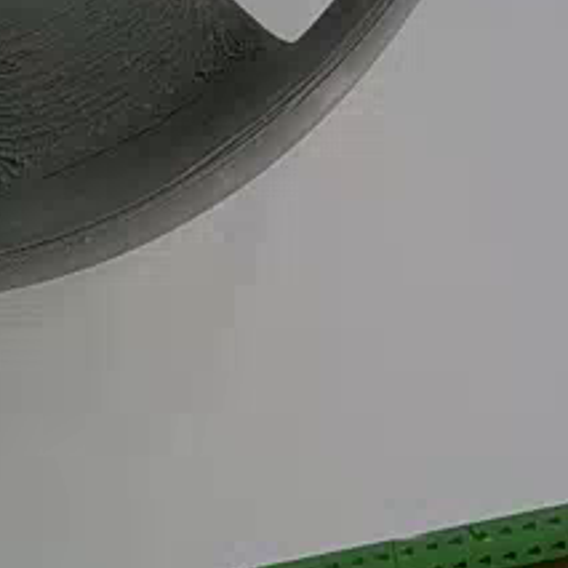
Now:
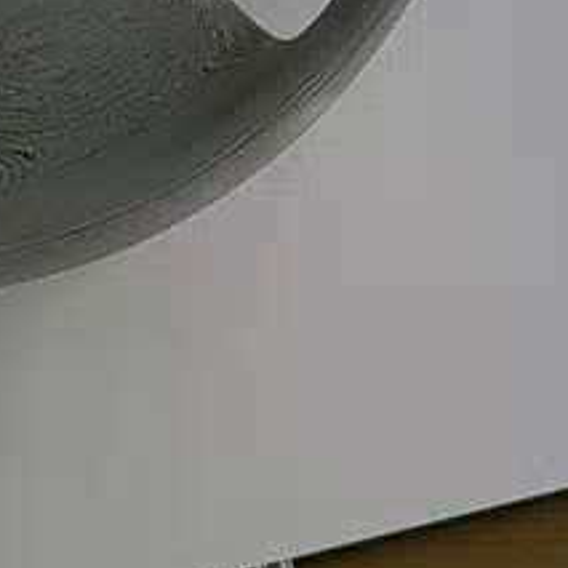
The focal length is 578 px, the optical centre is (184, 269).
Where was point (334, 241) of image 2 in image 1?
[290, 266]
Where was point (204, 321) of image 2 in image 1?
[164, 334]
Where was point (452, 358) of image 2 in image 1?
[397, 383]
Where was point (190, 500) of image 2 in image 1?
[143, 508]
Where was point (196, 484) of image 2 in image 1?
[149, 492]
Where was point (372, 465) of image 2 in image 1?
[318, 483]
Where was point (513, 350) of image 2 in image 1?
[455, 379]
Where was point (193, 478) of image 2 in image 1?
[146, 487]
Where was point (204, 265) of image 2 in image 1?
[167, 282]
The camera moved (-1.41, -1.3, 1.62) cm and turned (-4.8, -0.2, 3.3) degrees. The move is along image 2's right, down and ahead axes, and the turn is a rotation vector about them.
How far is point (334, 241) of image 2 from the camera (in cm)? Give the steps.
Same point in image 1: (290, 266)
Lens distortion: small
Without the rotation = (290, 266) rotated by (4.8, 0.2, -3.3) degrees = (291, 211)
Shift in x = 291 - 334 = -43 px
Pixels from centre = 291 - 184 = 107 px
Depth = (focal length * move right - pixels from centre * move ahead) / shift = (578 * (-1.41) - 107 * 1.62) / (-43) = (-814.98 - 173.34) / (-43) = -988.32 / (-43) = 23.0 cm
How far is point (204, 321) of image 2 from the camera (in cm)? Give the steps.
Same point in image 1: (164, 334)
Lens distortion: small
Without the rotation = (164, 334) rotated by (4.8, 0.2, -3.3) degrees = (168, 286)
Shift in x = 168 - 204 = -36 px
Pixels from centre = 168 - 184 = -16 px
Depth = (focal length * move right - pixels from centre * move ahead) / shift = (578 * (-1.41) - (-16) * 1.62) / (-36) = (-814.98 - (-25.92)) / (-36) = -789.06 / (-36) = 21.9 cm
